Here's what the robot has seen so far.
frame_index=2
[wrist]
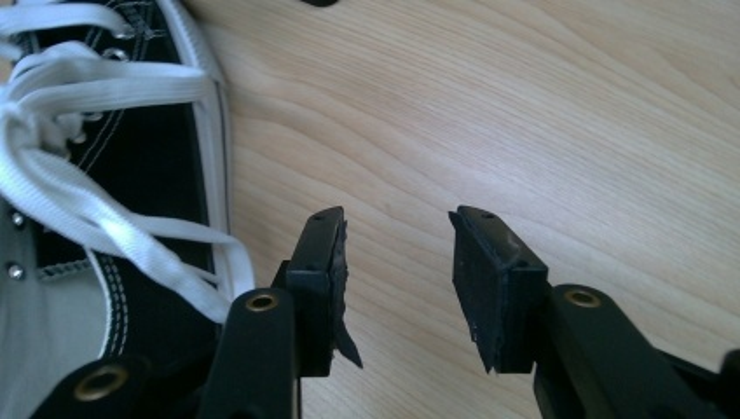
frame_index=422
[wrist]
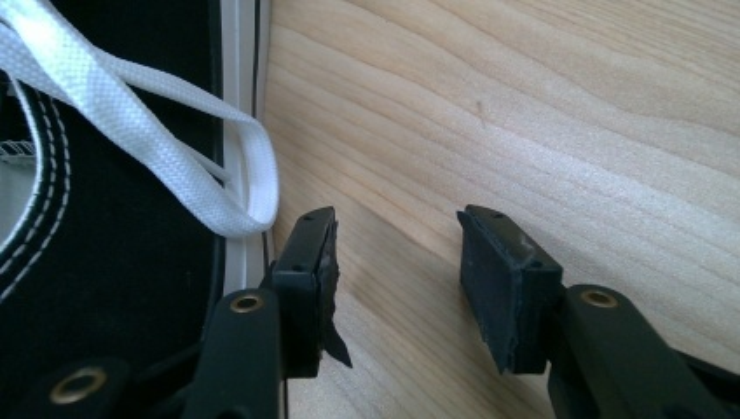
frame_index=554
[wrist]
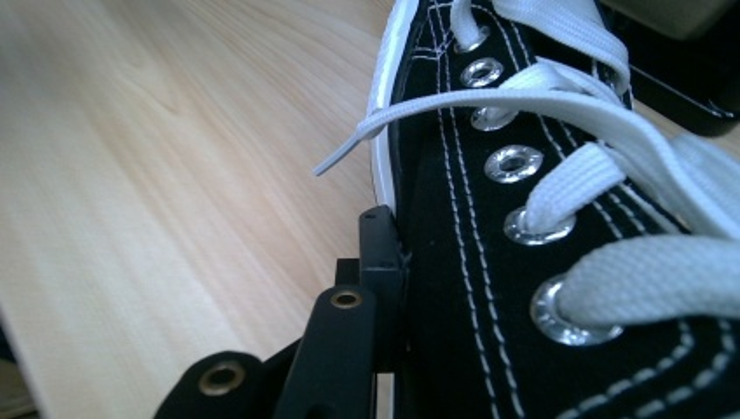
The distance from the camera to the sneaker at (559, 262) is 6.4 centimetres.
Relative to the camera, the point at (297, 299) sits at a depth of 17.0 centimetres.
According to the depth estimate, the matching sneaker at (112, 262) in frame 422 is 7.6 centimetres from the camera.
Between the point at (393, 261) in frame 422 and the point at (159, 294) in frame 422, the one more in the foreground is the point at (159, 294) in frame 422.
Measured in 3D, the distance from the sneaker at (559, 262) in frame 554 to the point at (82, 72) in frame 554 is 29.3 centimetres.
